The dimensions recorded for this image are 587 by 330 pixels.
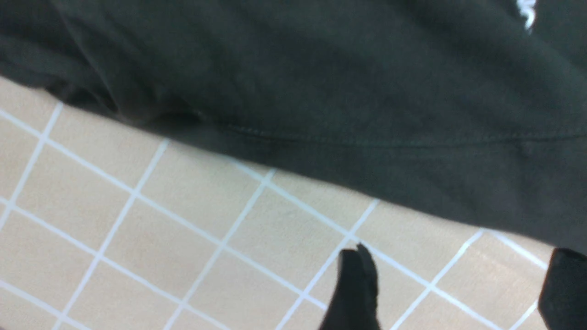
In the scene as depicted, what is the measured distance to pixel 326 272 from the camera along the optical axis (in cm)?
20.4

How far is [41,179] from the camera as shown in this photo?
0.638 ft

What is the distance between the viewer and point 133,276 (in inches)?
8.16

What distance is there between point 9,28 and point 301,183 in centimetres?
14.1

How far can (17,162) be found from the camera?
0.631 ft

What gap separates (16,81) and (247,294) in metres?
0.143

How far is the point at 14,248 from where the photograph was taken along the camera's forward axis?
205 millimetres

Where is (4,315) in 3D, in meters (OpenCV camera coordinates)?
(-0.150, 0.076, 0.216)

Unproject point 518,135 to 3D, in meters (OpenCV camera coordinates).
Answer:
(0.097, -0.015, 0.180)

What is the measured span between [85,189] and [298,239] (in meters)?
0.102

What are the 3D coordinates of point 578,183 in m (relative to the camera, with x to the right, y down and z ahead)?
(0.126, 0.006, 0.184)

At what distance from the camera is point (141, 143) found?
0.189 meters

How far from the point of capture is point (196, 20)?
6.86 inches

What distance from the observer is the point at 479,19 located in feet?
0.546

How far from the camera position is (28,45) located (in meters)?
0.176

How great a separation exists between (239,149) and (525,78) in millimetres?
124

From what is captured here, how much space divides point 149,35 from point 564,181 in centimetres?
19.0

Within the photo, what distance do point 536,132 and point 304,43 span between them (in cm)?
10.6
